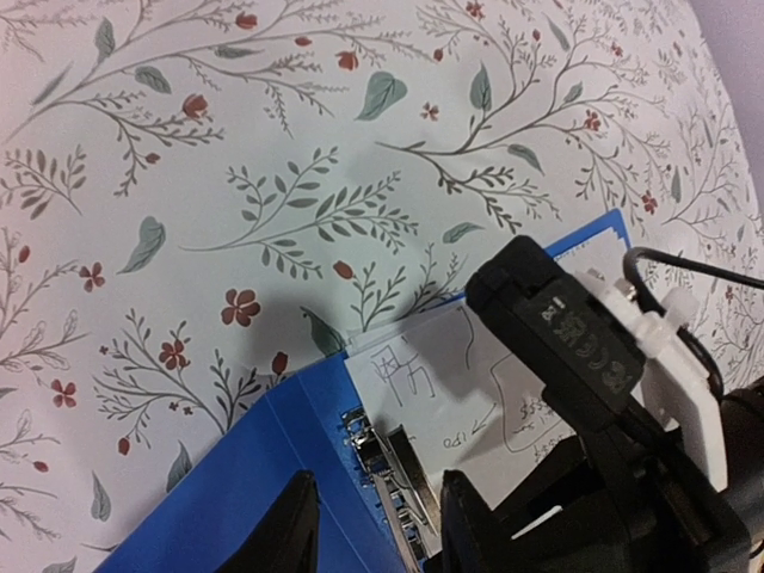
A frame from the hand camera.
Operator: Distance between end-effector fingertips and the blue cover @ column 290, row 432, in cm?
Robot: 8.2 centimetres
